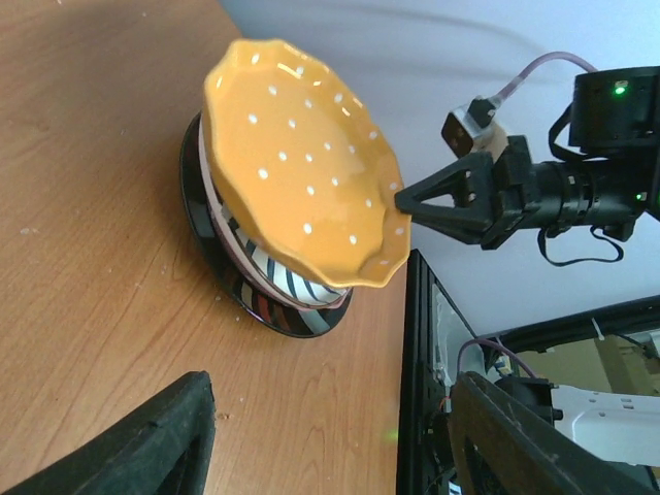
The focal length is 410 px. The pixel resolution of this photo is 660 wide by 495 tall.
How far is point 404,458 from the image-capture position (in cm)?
44.6

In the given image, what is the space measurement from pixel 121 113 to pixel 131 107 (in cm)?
1.3

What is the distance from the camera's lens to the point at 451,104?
533 mm

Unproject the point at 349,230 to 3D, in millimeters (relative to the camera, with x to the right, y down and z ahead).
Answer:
(17, -14, 313)

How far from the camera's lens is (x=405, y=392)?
0.51 m

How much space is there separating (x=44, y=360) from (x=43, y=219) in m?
0.08

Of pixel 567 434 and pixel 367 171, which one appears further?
pixel 567 434

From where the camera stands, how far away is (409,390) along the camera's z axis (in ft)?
1.67

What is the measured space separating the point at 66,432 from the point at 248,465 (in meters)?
0.12

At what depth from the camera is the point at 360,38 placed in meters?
0.50

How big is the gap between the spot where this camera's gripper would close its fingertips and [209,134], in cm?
18.1

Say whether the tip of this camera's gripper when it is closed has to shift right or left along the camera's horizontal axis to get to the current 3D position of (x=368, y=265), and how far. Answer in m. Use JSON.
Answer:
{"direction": "right", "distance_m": 0.030}

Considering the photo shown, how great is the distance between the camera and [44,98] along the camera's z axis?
244mm

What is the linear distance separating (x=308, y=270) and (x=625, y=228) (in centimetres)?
28.6

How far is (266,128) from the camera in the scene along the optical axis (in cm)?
29.2

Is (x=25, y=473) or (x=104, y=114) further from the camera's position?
(x=104, y=114)

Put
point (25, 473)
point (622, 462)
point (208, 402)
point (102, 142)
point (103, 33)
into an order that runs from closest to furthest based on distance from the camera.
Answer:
point (208, 402) → point (25, 473) → point (102, 142) → point (103, 33) → point (622, 462)

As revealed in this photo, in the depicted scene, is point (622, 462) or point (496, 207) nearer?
point (496, 207)

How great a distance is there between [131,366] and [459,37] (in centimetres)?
48.9

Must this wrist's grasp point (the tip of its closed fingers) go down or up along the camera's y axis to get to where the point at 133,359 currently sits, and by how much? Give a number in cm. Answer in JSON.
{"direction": "down", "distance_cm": 3.0}

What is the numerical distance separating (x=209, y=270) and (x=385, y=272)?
0.13 metres

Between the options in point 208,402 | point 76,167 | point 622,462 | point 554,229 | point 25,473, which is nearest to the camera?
point 208,402

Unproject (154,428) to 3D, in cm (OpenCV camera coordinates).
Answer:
(-2.9, 3.0, 6.7)

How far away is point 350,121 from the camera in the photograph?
35.5 centimetres

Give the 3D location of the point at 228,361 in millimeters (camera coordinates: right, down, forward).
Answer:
(-72, 82, 293)

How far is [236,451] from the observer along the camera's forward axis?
27.2 cm

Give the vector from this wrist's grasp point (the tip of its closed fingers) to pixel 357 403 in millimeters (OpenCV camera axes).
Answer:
(30, 122, 312)
